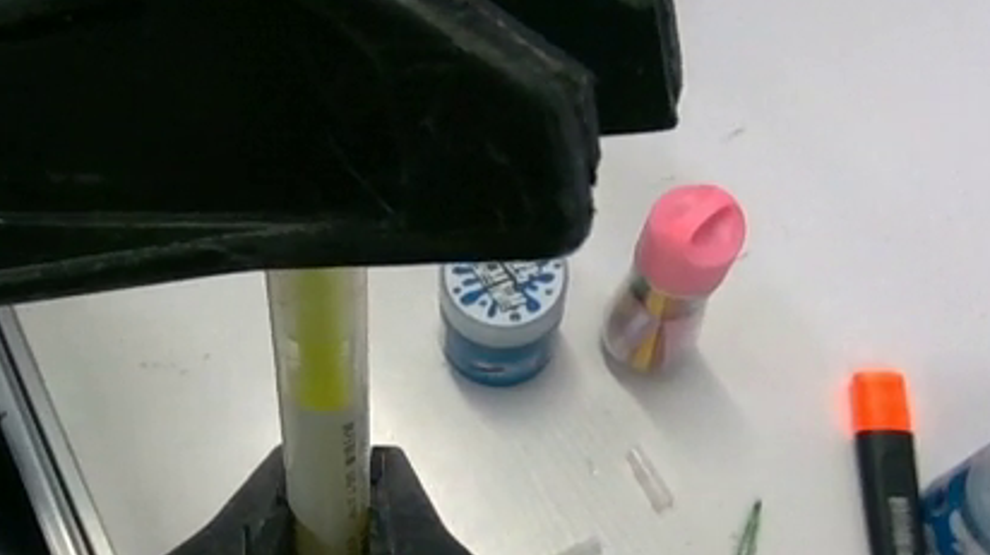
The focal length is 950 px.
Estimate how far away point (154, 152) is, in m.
0.083
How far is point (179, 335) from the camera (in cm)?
53.8
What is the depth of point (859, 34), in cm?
59.6
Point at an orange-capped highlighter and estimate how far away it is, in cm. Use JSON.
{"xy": [878, 395], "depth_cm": 47.8}
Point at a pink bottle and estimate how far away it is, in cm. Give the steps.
Position in the image: (693, 234)
Edges: (635, 259), (708, 296)
Apparent size = √((708 − 635)² + (296 − 259)²) = 82 px
Real size ≈ 3.6 cm
Depth = focal length × real size / apparent size = 950 × 3.6 / 82 = 41.7 cm
